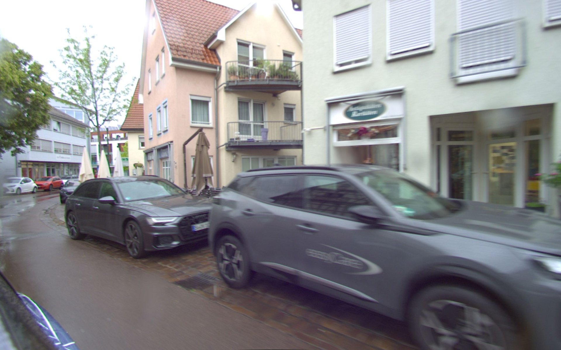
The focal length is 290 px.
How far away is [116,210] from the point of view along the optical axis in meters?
5.69

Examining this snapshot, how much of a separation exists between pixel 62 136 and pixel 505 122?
48179mm

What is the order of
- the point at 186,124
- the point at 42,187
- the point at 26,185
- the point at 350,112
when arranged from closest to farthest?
the point at 350,112 < the point at 186,124 < the point at 26,185 < the point at 42,187

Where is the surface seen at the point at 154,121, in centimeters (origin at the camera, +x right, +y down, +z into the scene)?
(-713, -300, 1708)

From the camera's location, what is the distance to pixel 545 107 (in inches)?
246

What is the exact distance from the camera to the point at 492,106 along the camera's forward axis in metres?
5.71

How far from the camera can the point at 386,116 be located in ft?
22.3

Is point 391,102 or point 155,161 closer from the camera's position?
point 391,102

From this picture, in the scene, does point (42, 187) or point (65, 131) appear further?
point (65, 131)

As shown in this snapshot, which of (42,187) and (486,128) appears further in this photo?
(42,187)

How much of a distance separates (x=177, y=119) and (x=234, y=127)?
263cm

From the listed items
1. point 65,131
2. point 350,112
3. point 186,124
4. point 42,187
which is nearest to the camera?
point 350,112

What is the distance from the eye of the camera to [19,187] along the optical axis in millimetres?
25566

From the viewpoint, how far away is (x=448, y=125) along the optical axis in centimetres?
761

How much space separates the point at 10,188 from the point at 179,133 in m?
21.7

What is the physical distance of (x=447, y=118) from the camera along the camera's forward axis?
25.0 ft

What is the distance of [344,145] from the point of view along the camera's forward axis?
7477 millimetres

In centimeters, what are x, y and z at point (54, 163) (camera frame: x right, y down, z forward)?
(-2947, -137, 3870)

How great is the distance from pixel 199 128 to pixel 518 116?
38.1 feet

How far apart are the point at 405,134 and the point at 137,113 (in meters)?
29.9

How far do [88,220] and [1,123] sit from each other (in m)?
18.1

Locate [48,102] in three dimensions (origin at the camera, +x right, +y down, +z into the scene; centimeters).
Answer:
(-1547, -472, 1978)

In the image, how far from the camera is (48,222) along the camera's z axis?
10.8 m
